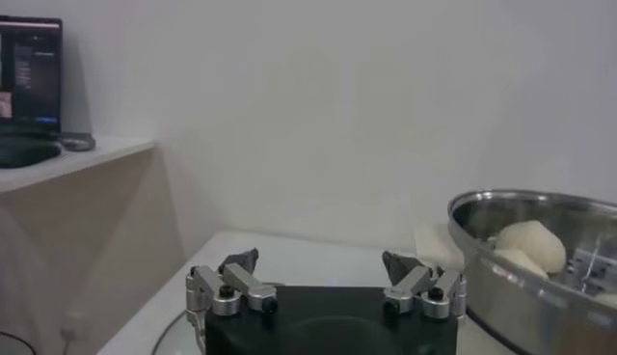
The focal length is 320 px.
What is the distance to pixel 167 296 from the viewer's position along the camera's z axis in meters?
0.527

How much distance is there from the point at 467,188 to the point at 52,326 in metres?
1.278

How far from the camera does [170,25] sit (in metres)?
0.674

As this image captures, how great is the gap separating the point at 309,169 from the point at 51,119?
2.009ft

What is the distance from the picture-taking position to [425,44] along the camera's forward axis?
1.958 feet

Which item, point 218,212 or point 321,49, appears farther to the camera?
point 218,212

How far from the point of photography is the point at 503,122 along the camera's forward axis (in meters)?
0.608

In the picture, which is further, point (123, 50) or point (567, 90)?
point (123, 50)

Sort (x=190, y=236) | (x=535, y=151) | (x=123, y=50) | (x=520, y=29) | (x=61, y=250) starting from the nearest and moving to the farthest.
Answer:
(x=520, y=29) → (x=535, y=151) → (x=123, y=50) → (x=190, y=236) → (x=61, y=250)

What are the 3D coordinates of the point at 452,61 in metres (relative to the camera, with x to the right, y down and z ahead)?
(0.270, -0.222, 0.596)

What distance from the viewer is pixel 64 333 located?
1000 millimetres

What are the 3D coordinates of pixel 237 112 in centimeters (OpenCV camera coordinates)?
(-15.9, -14.7, 70.0)

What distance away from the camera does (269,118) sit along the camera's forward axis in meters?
0.691

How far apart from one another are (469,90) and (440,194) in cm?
21.5

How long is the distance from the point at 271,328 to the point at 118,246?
89.5 cm

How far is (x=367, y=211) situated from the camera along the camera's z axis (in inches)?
27.90

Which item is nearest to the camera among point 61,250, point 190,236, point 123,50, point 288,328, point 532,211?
point 288,328

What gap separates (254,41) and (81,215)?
26.15 inches

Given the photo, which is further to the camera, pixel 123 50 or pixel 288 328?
pixel 123 50

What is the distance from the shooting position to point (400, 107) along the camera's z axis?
0.637 m

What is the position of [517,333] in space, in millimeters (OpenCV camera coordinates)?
(166, 123, 251)

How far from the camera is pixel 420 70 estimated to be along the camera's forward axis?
61.1 centimetres

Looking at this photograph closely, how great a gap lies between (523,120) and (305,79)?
0.430 metres
